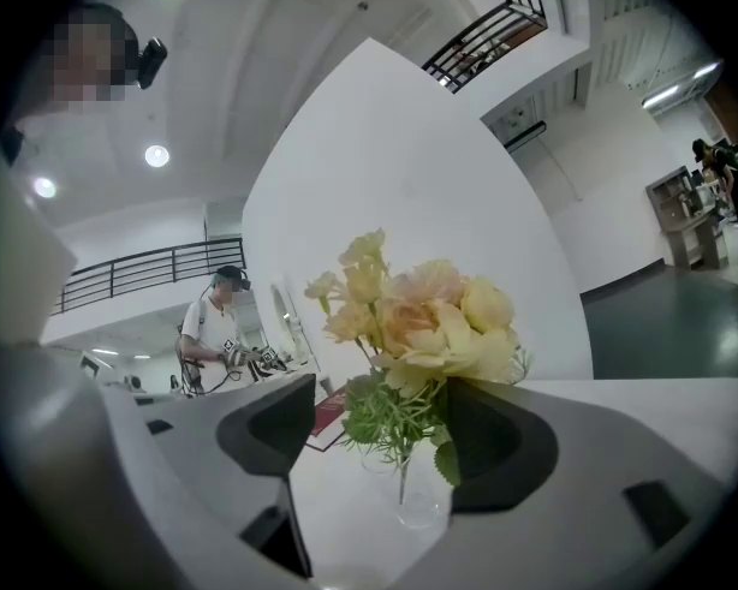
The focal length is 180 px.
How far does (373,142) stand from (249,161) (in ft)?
19.615

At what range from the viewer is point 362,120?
493 mm

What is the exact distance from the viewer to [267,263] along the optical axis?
1.835 m

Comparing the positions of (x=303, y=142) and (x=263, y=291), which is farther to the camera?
(x=263, y=291)

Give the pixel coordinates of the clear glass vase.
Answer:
(414, 506)

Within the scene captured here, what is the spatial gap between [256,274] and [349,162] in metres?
2.630

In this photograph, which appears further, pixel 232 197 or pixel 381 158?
pixel 232 197

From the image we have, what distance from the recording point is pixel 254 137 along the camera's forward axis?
11.302ft

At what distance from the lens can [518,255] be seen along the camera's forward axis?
301 millimetres

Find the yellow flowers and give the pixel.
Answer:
[428, 323]

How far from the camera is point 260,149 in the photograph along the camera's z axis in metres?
3.912

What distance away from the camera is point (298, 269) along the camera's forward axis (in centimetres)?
114.5

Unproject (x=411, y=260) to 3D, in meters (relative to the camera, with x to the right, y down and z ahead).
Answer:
(0.121, -0.099, 0.500)

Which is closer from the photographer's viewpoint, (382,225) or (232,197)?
(382,225)

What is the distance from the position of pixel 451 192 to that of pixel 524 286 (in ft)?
0.880

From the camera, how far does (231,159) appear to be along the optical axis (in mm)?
3656

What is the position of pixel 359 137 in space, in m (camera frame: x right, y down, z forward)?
(-0.036, -0.562, 0.522)

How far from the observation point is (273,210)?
4.552 feet

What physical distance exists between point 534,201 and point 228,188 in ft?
20.155
